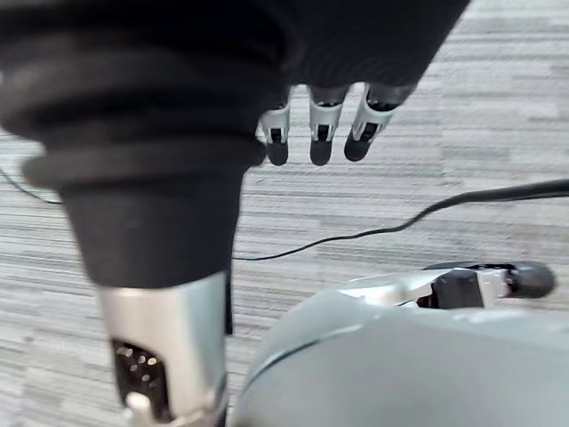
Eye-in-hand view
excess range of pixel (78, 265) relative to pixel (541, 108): 14.1 cm
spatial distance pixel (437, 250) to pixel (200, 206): 60.9 cm
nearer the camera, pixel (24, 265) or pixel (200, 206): pixel (200, 206)
